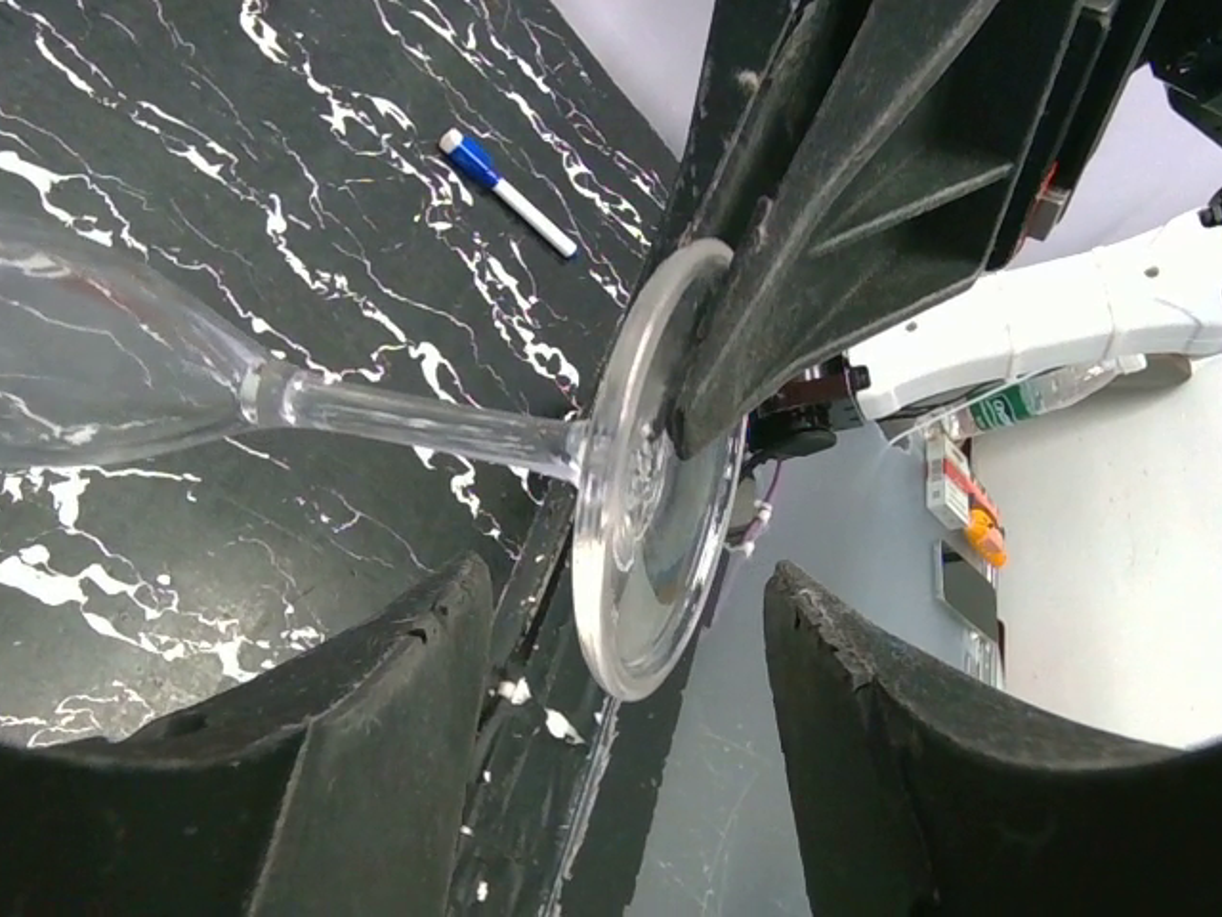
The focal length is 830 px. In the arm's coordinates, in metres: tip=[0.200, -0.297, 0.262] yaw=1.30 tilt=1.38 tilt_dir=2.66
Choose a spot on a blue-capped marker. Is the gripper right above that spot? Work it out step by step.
Blue-capped marker: at (463, 151)
Spot straight below the gripper: (141, 695)
Gap right in the image ≈ 0.102 m
Gap up in the image ≈ 0.324 m
Image right, in the arm's axes = (cos(yaw), sin(yaw)) = (cos(1.30), sin(1.30)) = (0.267, 0.964)
Image up, in the arm's axes = (-sin(yaw), cos(yaw)) = (-0.964, 0.267)
Move = gap right × image right + gap up × image up = 0.102 × (0.267, 0.964) + 0.324 × (-0.964, 0.267) = (-0.285, 0.185) m
Goal = tip + move = (0.200, -0.297) + (-0.285, 0.185) = (-0.085, -0.112) m
Length of the move = √((-0.285)² + 0.185²) = 0.340 m
Lined up (within 0.02 m)? 0.340 ≥ 0.02, so no
